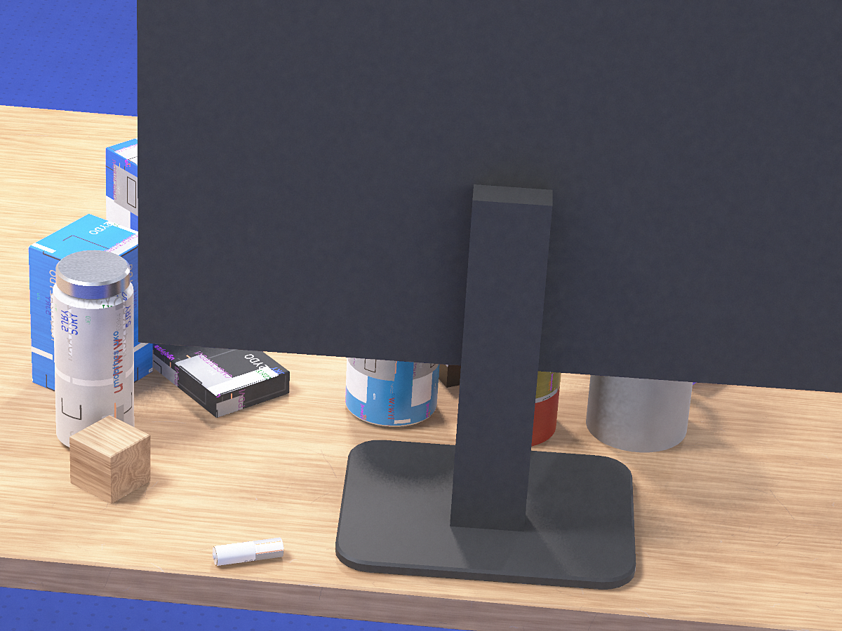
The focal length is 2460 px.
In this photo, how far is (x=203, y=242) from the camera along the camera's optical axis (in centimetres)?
175.0

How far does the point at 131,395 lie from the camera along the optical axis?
1897 mm

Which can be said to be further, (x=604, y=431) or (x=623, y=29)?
(x=604, y=431)

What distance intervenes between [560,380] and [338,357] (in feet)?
0.680

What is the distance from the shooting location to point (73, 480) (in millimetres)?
1862

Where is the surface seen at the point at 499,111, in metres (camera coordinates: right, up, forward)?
(0.054, 0.140, 1.689)

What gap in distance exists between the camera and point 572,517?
6.050 feet

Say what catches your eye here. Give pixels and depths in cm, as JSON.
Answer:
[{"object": "battery", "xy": [248, 551], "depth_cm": 178.0}, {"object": "box", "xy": [222, 376], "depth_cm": 197.4}]

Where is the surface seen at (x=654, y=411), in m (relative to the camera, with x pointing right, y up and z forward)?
(0.183, -0.076, 1.930)

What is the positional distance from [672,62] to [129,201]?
537 mm

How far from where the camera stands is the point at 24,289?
212.6cm

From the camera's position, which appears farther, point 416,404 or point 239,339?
point 416,404

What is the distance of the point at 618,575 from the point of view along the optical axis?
178.0cm

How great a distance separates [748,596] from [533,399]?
0.212m

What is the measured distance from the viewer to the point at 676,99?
1.678 meters

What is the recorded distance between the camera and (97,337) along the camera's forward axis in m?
1.847

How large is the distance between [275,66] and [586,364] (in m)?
0.317

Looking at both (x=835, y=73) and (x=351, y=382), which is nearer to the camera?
(x=835, y=73)
